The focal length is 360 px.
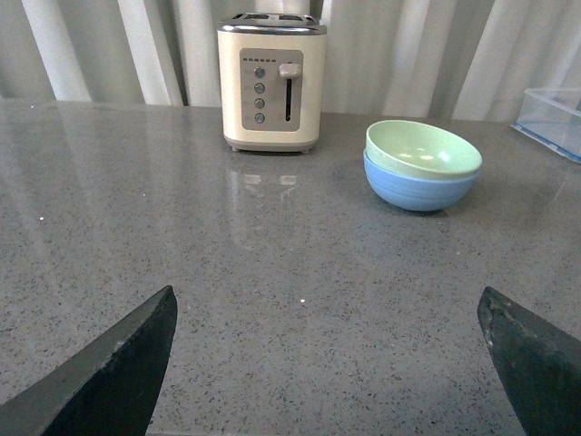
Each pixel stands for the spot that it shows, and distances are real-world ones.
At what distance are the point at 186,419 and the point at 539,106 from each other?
79.4 cm

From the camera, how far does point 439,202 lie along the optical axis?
39.5cm

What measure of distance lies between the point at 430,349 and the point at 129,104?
0.772 m

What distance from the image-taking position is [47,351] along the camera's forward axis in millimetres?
255

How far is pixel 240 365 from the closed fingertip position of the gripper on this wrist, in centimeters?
17.4

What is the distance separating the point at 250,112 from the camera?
0.517 m

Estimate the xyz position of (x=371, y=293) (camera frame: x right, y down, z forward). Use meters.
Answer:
(0.071, 0.062, 0.317)

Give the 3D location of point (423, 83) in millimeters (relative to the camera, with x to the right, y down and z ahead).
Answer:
(274, -288, 741)

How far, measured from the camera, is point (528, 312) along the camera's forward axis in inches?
3.41

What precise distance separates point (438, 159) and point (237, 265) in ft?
1.007

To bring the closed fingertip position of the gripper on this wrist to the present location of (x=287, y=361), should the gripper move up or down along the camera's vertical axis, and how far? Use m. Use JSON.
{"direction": "down", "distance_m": 0.077}

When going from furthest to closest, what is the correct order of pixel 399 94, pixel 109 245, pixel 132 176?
pixel 399 94 > pixel 132 176 > pixel 109 245

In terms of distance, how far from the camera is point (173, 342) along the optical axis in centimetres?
26.5

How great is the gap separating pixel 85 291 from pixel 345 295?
0.728 feet

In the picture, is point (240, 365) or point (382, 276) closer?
point (240, 365)

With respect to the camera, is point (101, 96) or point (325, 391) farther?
point (101, 96)

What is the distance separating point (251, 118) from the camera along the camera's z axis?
52.2 cm

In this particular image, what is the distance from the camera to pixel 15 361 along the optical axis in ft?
0.812

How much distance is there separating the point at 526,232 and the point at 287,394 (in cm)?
34.2

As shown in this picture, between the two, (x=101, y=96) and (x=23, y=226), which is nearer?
(x=23, y=226)

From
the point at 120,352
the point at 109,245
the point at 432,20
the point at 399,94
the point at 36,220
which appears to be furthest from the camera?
the point at 399,94

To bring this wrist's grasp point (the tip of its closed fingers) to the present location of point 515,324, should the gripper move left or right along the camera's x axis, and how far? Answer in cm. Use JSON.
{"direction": "right", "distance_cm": 4.4}

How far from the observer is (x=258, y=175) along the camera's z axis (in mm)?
507

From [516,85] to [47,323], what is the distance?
0.900m

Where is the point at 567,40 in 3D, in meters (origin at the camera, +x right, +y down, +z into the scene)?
(0.543, -0.358, 0.704)

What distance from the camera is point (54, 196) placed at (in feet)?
1.436

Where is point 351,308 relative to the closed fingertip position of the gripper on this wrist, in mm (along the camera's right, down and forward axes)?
(42, 49, 200)
